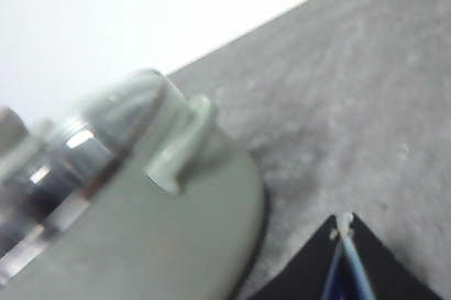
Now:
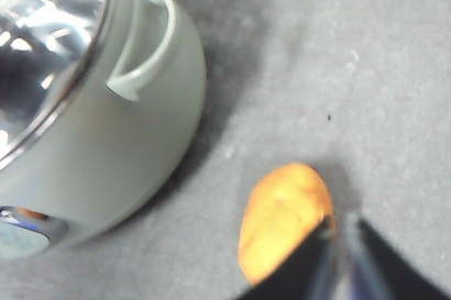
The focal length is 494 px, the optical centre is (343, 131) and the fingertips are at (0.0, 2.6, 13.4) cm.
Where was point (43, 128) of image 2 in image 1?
[72, 217]
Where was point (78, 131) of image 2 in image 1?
[116, 213]
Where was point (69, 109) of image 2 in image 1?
[104, 195]
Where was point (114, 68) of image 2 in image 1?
[153, 158]
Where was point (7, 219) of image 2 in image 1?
out of view
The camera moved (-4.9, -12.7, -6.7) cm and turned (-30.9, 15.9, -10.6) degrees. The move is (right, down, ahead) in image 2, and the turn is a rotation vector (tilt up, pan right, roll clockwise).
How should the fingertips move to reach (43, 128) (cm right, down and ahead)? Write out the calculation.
In image 1: (72, 217)
Lens distortion: small
Corrected for the turn = (72, 217) rotated by (30.9, -15.9, 10.6) degrees = (-175, -162)
Disparity in y = -162 - 128 = -290 px
Pixels from centre = -162 - 131 = -293 px
Depth = (focal length · move down - pixels from centre · move ahead) / disparity = (494 · (-12.7) - (-293) · (-6.7)) / (-290) = (-6273.8 - 1963.1) / (-290) = -8236.9 / (-290) = 28.4 cm
Right of the camera = (x - centre x) · depth / focal length = (43 - 343) · 28.4 / 494 = -17.2 cm
Down from the camera = (y - centre y) · depth / focal length = (128 - 131) · 28.4 / 494 = -0.2 cm
From the fingertips = (right, down, depth) - fingertips = (-17.2, -0.2, 28.4) - (0.0, 2.6, 13.4) = (-17.2, -2.8, 15.0) cm
Is that point where the fingertips would close? no
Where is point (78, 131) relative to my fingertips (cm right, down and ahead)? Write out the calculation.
In image 1: (116, 213)
Lens distortion: small
Corrected for the turn = (116, 213) rotated by (30.9, -15.9, 10.6) degrees = (-103, -152)
Disparity in y = -152 - 131 = -283 px
Pixels from centre = -152 - 131 = -283 px
Depth = (focal length · move down - pixels from centre · move ahead) / disparity = (494 · (-12.7) - (-283) · (-6.7)) / (-283) = (-6273.8 - 1896.1) / (-283) = -8169.9 / (-283) = 28.9 cm
Right of the camera ≈ -15.3 cm
Down from the camera ≈ 0.0 cm
From the fingertips = (right, down, depth) - fingertips = (-15.3, 0.0, 28.9) - (0.0, 2.6, 13.4) = (-15.3, -2.6, 15.5) cm
Is that point where the fingertips would close? no
